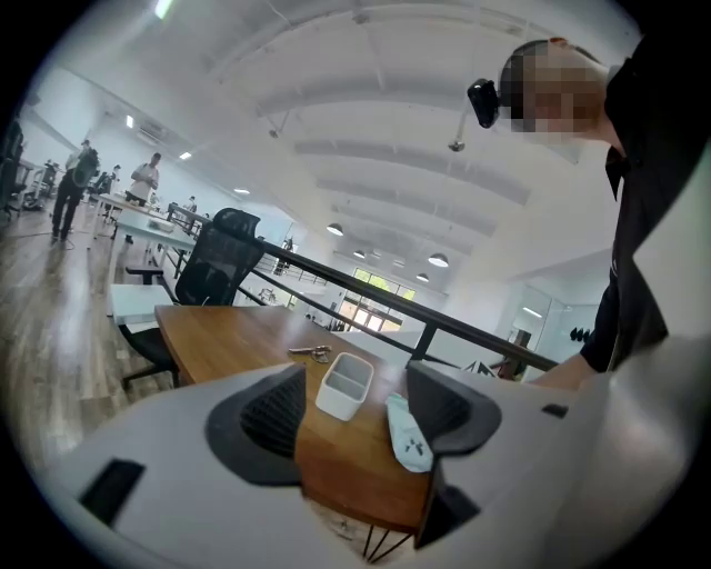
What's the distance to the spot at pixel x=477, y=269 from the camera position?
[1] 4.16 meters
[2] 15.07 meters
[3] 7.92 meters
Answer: [1]
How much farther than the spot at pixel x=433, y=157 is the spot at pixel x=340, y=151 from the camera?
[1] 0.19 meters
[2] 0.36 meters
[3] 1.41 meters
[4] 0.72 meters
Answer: [4]
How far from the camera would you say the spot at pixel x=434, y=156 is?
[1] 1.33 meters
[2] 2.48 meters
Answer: [2]
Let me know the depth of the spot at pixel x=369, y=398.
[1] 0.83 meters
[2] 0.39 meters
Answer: [2]
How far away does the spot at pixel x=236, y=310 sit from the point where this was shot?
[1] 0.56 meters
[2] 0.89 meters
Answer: [1]
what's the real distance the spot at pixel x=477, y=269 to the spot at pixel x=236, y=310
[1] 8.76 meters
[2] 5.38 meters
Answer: [2]
